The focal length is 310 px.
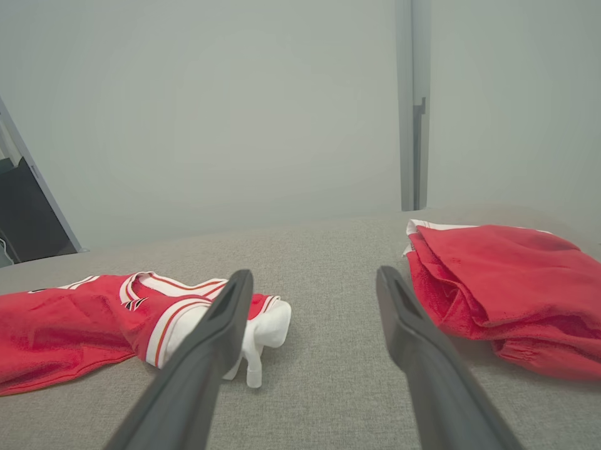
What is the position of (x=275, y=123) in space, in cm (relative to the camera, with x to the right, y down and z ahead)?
(-6.0, -24.2, 76.1)

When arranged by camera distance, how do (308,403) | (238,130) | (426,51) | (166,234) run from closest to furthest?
(308,403) < (426,51) < (238,130) < (166,234)

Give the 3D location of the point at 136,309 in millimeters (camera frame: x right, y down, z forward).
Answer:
(-154, 79, 285)

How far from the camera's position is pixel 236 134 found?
77.9 centimetres

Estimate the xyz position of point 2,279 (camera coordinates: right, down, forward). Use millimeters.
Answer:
(-516, 93, 525)

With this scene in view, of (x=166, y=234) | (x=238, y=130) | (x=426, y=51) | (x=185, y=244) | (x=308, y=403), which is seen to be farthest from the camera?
(x=166, y=234)

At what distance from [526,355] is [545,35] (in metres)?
0.75

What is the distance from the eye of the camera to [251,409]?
214mm

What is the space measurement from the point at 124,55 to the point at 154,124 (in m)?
0.15

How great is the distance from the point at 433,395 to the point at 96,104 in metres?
0.95

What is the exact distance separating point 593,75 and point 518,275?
2.437ft

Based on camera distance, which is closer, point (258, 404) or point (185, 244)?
point (258, 404)

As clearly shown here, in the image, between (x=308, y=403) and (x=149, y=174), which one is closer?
(x=308, y=403)

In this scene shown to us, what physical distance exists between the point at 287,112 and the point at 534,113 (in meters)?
0.57

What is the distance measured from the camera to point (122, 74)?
74.5cm

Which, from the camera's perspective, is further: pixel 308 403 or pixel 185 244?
pixel 185 244

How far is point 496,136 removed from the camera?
729 mm

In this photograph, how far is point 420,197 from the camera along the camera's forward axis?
805 millimetres

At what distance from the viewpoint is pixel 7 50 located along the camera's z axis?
743mm

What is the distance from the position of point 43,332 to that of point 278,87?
637mm

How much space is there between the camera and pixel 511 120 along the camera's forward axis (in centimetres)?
71.1

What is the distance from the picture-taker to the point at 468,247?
27.6cm

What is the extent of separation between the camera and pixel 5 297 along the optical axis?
1.001 ft
